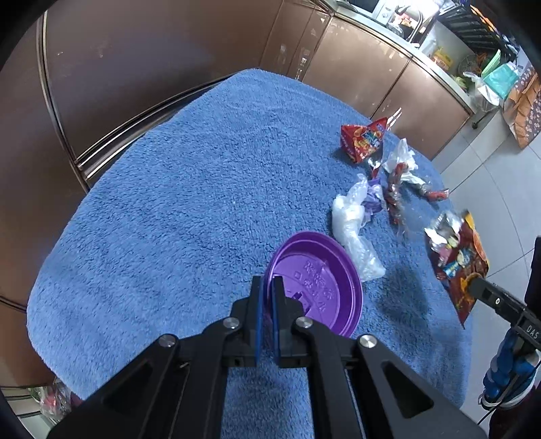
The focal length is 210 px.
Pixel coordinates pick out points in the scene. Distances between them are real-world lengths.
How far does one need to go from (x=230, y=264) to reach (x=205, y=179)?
90 mm

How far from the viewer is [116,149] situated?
253 millimetres

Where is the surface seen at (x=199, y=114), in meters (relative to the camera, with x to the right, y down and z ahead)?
(-0.093, -0.155, 0.242)

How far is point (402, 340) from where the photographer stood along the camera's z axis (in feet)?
0.545

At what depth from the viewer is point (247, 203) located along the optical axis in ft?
0.640

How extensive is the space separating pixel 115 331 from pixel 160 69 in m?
0.370

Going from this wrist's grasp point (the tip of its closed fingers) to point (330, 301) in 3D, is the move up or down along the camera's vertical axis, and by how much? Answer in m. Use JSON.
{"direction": "down", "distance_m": 0.020}

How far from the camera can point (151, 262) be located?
143mm

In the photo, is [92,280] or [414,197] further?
[414,197]

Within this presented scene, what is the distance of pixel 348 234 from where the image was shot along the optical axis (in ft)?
0.601

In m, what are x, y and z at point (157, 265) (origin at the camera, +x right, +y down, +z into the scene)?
(-0.086, 0.029, 0.144)

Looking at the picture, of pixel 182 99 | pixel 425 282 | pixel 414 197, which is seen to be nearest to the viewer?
pixel 425 282

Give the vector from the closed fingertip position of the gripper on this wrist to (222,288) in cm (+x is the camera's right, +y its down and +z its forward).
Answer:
(-3.4, 1.2, 2.2)

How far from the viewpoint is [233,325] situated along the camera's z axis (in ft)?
0.252

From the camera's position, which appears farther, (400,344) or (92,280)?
(400,344)

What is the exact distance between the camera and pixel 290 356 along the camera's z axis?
0.063 metres

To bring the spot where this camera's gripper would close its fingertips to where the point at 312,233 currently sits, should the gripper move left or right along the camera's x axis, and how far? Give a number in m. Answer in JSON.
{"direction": "right", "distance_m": 0.032}

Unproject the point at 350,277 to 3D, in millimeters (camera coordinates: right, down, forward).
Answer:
(64, 38, 149)

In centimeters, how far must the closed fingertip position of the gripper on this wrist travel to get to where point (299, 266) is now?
2.8

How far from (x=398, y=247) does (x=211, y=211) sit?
22.6cm

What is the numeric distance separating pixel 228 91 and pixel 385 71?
37.97 inches

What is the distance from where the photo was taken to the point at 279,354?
0.065 m

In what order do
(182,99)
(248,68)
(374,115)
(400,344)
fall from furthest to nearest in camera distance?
(374,115)
(248,68)
(182,99)
(400,344)

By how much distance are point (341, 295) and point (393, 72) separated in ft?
3.808

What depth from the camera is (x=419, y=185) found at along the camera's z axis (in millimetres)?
295

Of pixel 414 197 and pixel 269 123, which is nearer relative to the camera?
pixel 269 123

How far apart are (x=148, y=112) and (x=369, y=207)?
374 millimetres
